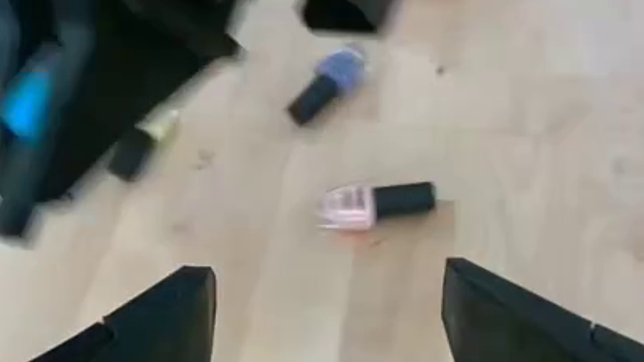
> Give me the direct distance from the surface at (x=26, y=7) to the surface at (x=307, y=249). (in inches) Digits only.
6.8
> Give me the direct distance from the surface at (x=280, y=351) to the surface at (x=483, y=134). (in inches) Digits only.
6.4
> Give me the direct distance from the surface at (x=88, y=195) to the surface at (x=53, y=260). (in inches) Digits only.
1.8
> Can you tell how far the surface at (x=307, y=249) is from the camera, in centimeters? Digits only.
27.4
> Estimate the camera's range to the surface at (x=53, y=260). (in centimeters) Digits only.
28.9
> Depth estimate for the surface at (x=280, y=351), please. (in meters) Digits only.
0.248
